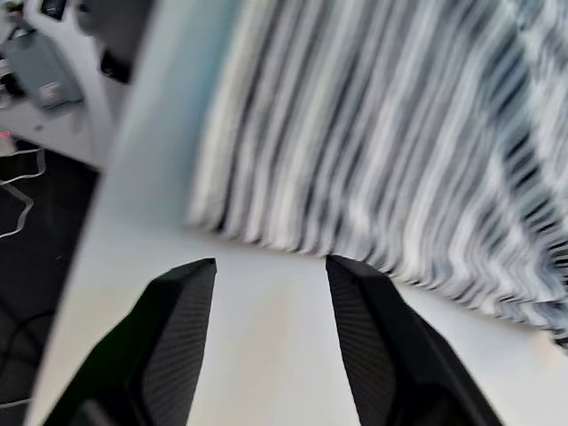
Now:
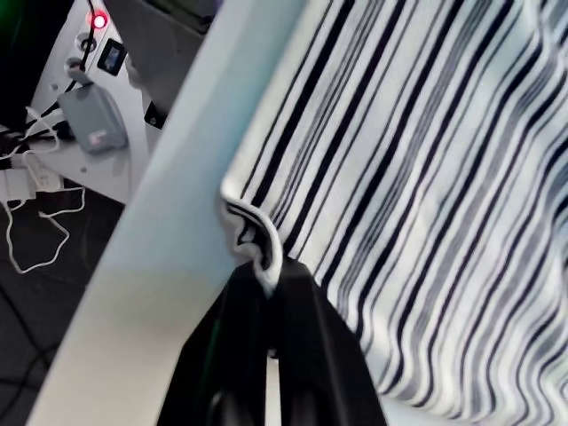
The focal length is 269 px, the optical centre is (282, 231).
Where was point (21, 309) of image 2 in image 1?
out of view
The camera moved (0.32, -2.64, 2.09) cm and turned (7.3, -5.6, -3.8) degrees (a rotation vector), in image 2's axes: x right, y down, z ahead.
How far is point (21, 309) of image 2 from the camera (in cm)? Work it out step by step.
In image 1: out of view, so can't triangulate
Depth by eye ≈ 60.9 cm
